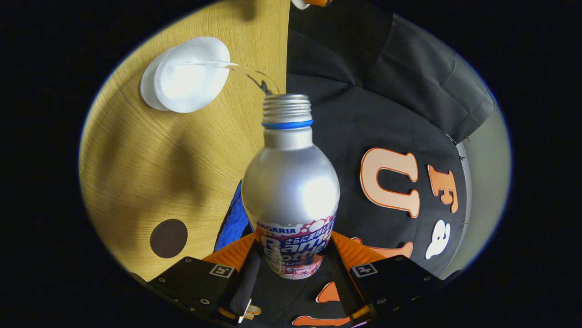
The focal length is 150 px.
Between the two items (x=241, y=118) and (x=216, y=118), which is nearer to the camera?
(x=216, y=118)

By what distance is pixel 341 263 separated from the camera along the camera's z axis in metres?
0.076

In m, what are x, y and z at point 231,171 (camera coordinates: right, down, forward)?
(-0.155, 0.012, 0.344)

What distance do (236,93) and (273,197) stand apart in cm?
29.9

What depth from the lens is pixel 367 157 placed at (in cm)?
46.0

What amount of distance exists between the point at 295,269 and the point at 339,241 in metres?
0.051

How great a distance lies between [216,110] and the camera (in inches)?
9.14

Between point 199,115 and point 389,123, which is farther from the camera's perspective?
point 389,123

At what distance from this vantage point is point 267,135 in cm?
7.7

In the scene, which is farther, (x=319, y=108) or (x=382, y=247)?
(x=319, y=108)

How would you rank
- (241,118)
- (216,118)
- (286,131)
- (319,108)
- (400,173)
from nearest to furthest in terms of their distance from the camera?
(286,131)
(216,118)
(241,118)
(400,173)
(319,108)

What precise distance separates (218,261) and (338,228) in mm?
378

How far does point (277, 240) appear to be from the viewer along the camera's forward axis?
0.267 ft

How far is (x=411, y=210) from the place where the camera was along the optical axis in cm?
36.0

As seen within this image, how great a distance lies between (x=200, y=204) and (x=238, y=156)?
0.172 m

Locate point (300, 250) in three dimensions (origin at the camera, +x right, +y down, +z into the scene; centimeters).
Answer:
(0.5, 6.6, 8.7)

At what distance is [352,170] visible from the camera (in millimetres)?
448

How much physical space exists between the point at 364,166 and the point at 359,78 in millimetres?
450

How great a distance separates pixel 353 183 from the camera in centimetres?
43.1

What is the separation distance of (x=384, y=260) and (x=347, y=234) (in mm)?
354

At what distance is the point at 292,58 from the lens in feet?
1.614

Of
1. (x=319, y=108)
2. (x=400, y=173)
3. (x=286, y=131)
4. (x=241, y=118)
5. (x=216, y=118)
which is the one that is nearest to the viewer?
(x=286, y=131)

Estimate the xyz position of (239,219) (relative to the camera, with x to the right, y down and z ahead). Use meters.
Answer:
(-0.156, 0.171, 0.382)
